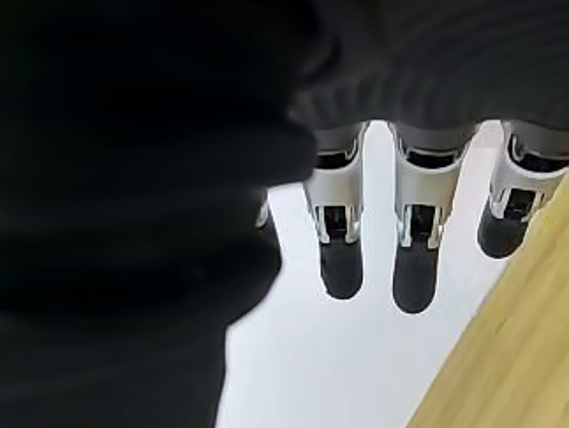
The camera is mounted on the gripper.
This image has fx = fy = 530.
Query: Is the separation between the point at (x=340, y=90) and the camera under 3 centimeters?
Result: no
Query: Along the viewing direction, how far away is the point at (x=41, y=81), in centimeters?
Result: roughly 4.4 centimeters
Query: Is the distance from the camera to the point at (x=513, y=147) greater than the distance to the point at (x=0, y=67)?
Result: yes
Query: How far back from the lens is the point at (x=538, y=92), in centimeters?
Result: roughly 6.8 centimeters
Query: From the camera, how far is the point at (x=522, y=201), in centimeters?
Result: roughly 12.6 centimeters
